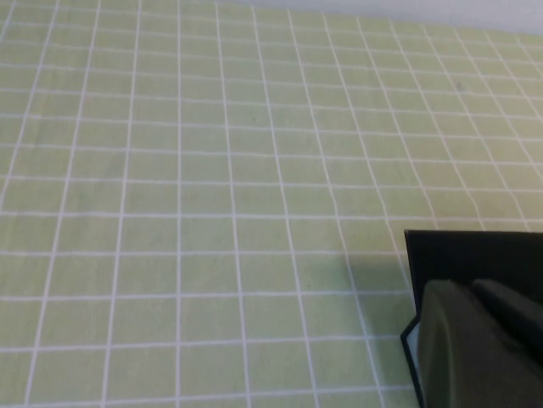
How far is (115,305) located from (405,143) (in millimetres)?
345

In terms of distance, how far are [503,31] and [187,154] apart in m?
0.526

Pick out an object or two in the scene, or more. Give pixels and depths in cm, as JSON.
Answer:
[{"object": "case", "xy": [475, 255], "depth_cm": 38.5}]

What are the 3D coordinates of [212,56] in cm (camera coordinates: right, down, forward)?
(-6.6, -18.4, 60.9)

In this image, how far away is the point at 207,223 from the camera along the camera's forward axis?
1.473 feet

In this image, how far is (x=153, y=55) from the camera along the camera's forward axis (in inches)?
23.31

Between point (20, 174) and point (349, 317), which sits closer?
point (349, 317)

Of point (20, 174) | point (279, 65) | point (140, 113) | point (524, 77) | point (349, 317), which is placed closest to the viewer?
point (349, 317)

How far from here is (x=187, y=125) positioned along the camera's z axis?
0.526 m

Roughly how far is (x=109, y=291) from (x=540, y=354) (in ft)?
1.159

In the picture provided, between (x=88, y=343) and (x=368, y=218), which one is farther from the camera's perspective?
(x=368, y=218)

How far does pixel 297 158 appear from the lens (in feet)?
1.697

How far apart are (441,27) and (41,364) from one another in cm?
65.7

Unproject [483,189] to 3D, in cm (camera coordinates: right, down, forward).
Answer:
(21.9, -2.3, 52.8)

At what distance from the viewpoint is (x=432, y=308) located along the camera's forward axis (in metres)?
0.106

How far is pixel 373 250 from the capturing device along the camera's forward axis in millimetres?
456

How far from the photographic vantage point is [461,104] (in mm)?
617

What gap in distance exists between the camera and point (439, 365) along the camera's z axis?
0.099 metres
